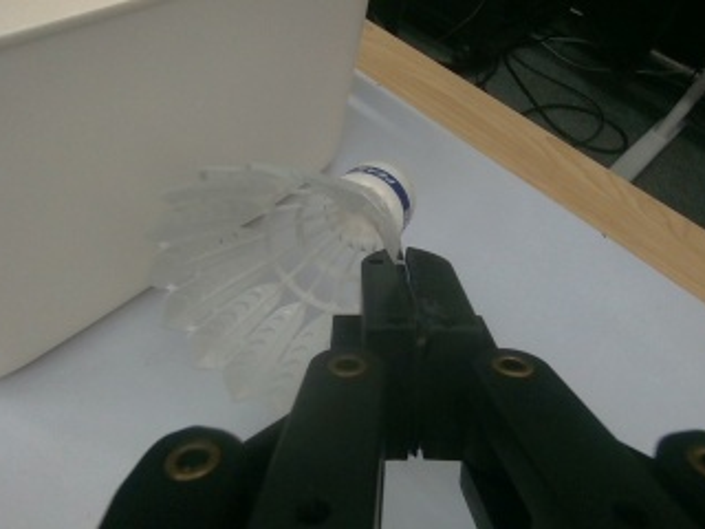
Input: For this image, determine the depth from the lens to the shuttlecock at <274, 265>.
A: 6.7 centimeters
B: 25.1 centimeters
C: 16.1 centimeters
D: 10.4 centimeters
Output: C: 16.1 centimeters
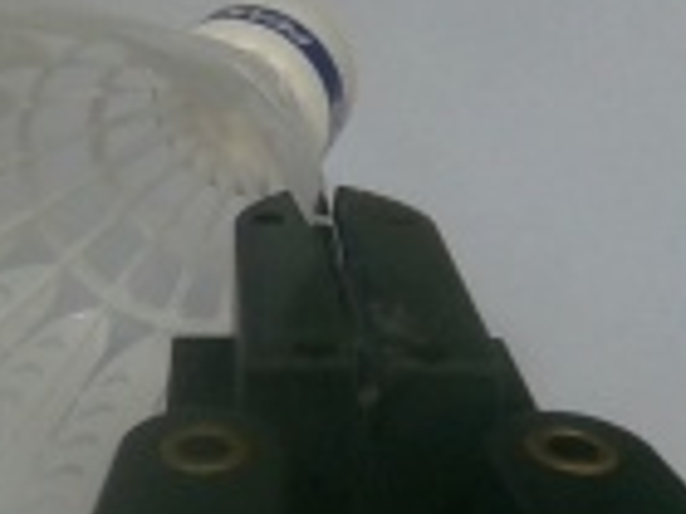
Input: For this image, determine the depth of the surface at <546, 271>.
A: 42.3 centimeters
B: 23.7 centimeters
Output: B: 23.7 centimeters
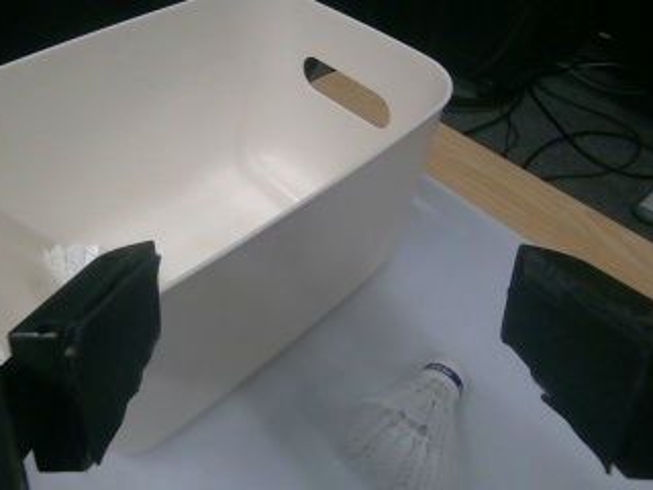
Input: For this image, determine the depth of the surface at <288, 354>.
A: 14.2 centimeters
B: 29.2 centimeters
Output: B: 29.2 centimeters
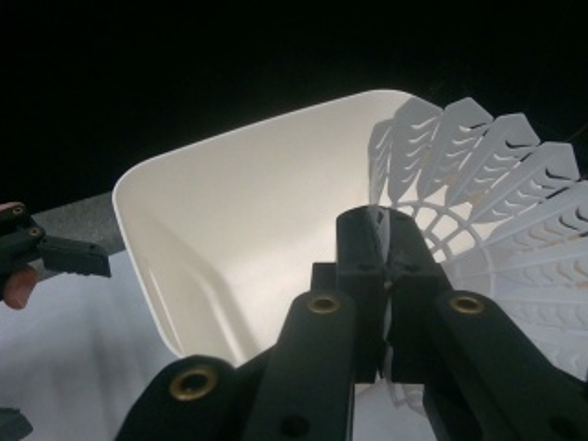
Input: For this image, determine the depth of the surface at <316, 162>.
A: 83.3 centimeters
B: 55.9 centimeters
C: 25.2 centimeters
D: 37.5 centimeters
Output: D: 37.5 centimeters
